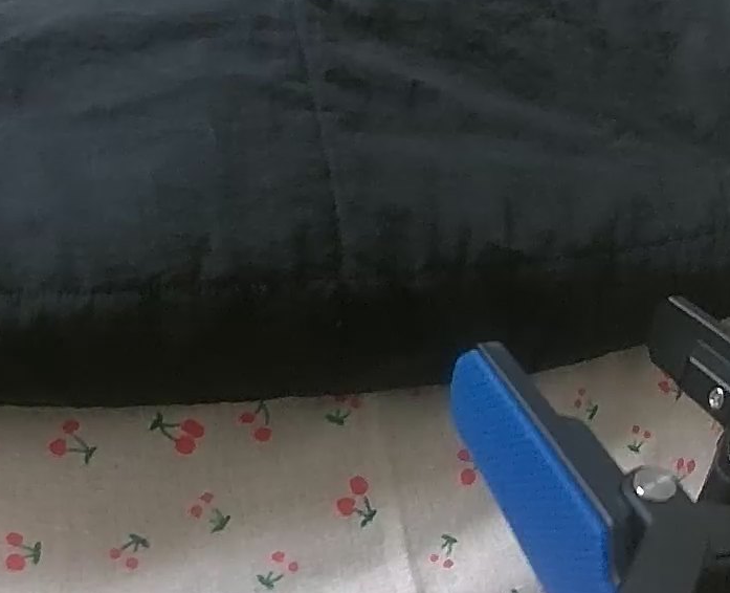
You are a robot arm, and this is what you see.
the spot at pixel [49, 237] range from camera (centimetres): 16
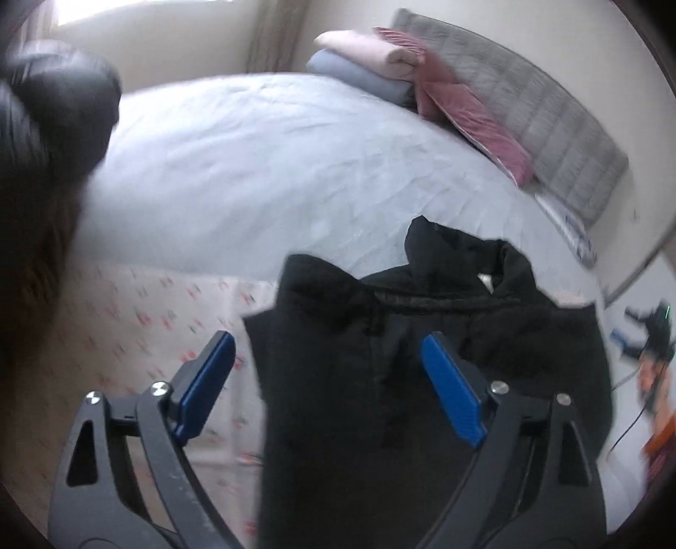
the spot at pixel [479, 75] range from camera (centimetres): 94
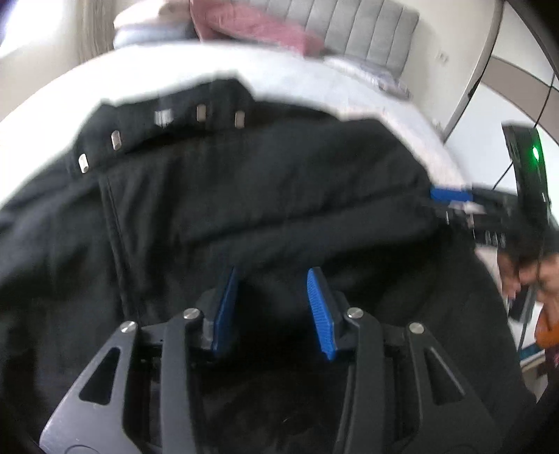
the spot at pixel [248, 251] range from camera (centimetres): 13
